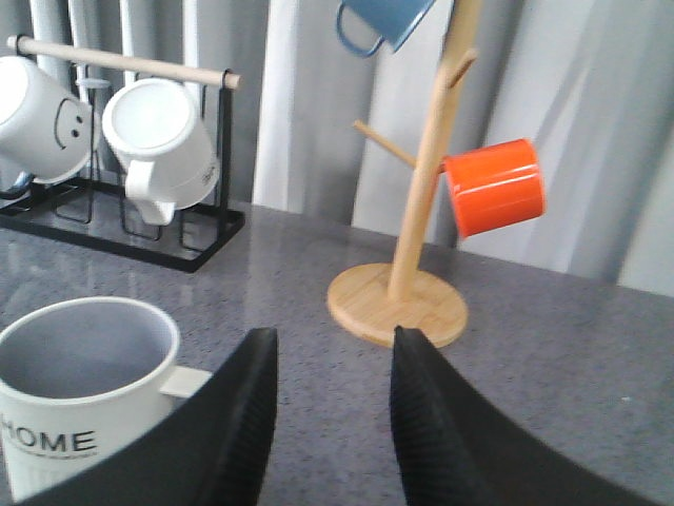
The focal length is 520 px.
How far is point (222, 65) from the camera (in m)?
0.637
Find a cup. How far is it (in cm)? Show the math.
Location: (155, 134)
Edges: (136, 81), (183, 208)
Apparent size = √((183 - 136)² + (208 - 81)²) = 135 px
Actual size ≈ 11.7 cm
Distance from the camera = focal length · actual size / apparent size = 520 · 11.7 / 135 = 45.1 cm
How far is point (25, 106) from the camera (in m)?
0.461
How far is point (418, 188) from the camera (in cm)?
43.7
